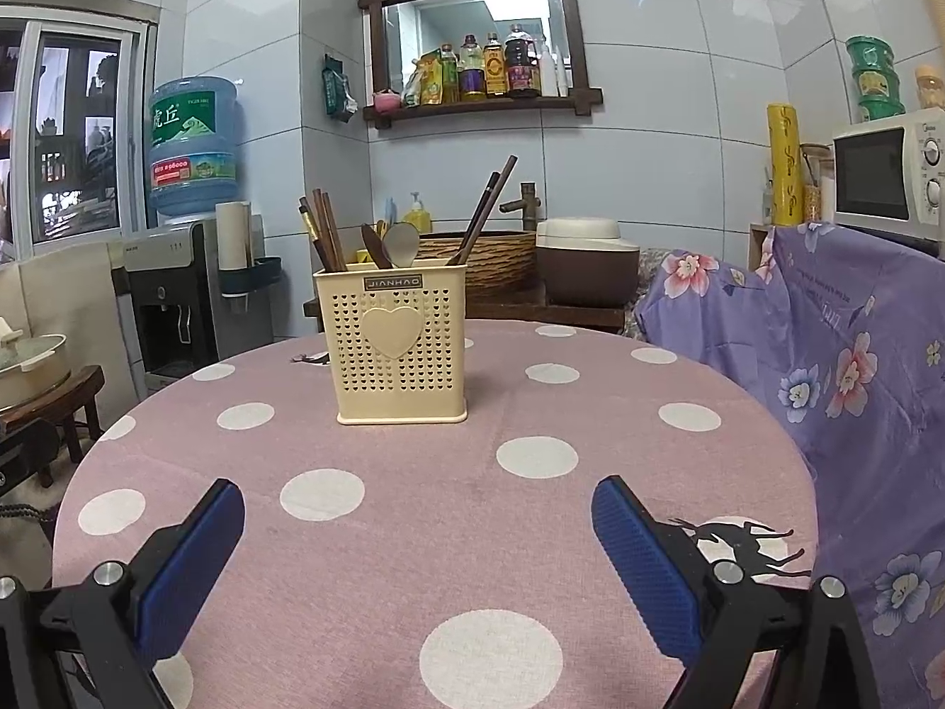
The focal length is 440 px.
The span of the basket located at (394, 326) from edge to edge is 13 centimeters.
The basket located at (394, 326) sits 41 centimeters from the camera.
